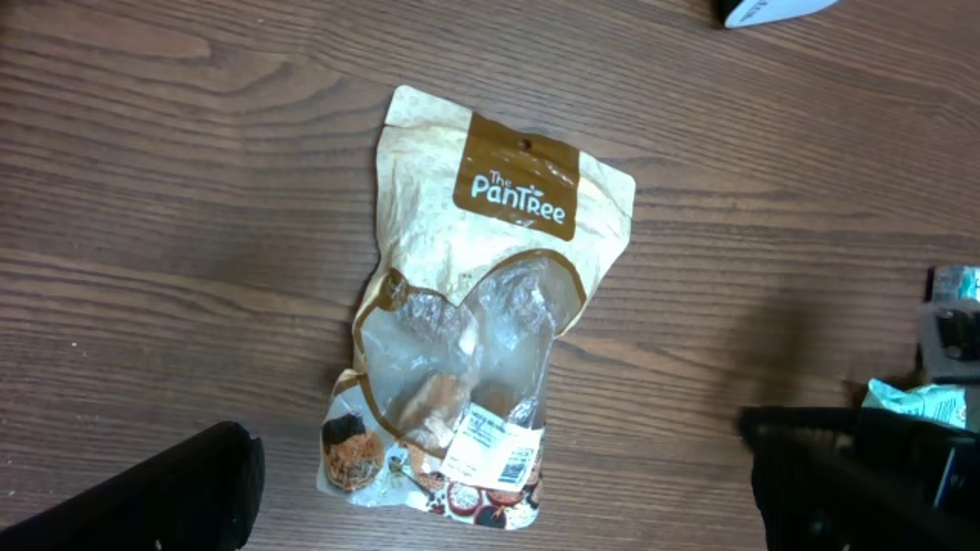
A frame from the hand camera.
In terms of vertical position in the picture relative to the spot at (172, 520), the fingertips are further up.
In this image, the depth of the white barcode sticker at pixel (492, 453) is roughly 10 in.
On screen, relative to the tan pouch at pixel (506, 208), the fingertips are lower.
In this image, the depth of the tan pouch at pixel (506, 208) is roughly 10 in.
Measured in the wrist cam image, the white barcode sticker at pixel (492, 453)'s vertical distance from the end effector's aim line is 5 in down.
